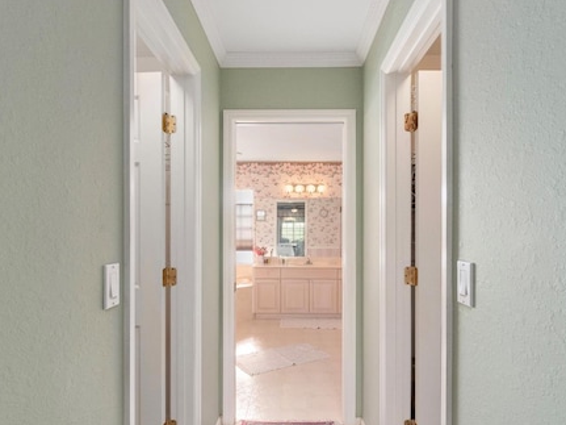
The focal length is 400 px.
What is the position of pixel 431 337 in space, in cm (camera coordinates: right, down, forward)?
(75, 63, 196)

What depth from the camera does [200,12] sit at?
85.4 inches

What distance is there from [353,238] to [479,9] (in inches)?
72.0

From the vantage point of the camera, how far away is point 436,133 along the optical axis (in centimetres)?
201

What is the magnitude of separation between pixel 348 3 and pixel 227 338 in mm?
2163

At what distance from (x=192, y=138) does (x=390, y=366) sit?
156 cm

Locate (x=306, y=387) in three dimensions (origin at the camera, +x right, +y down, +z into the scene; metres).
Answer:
(0.21, 1.54, 3.41)

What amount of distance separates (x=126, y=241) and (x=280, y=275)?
5073 mm

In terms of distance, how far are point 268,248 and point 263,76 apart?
4644mm

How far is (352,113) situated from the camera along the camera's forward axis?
9.04 ft

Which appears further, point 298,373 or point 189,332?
point 298,373

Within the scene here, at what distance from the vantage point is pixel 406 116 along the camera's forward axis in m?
2.07

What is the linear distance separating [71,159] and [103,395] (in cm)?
62

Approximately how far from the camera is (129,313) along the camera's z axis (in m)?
1.18

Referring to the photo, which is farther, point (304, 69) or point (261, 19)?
point (304, 69)

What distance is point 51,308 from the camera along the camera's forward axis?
0.85m

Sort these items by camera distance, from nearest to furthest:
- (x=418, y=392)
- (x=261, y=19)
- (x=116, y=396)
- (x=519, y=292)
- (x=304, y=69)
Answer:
(x=519, y=292) → (x=116, y=396) → (x=418, y=392) → (x=261, y=19) → (x=304, y=69)

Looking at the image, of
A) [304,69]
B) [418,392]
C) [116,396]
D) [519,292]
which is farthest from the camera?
[304,69]

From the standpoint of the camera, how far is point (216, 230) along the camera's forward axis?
8.51 feet

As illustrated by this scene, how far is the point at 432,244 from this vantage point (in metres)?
1.98

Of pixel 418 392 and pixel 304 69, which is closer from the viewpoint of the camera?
pixel 418 392

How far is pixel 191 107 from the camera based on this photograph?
6.87 ft

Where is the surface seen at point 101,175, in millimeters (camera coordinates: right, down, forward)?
(-477, -95, 1067)
